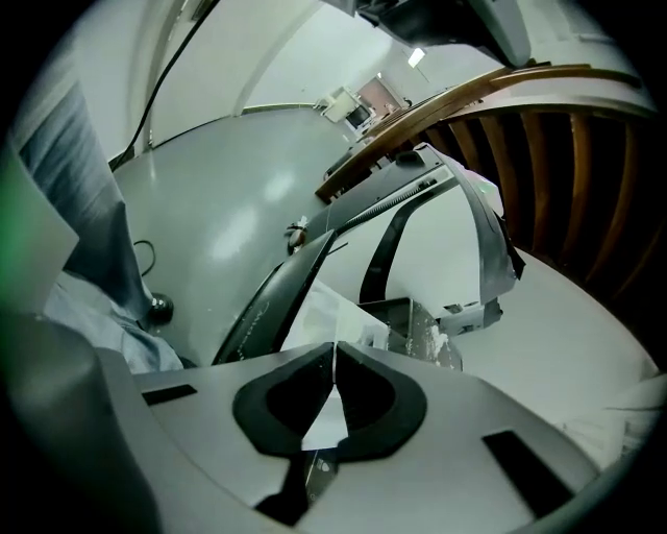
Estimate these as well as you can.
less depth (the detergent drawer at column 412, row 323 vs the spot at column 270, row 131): The detergent drawer at column 412, row 323.
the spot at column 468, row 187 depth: 35.0cm.
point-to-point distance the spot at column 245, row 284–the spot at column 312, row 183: 126.8cm.
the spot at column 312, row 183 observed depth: 156.0cm.
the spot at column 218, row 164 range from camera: 89.5cm.
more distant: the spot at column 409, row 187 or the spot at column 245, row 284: The spot at column 245, row 284.
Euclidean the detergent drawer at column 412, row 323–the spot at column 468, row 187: 44.7cm.
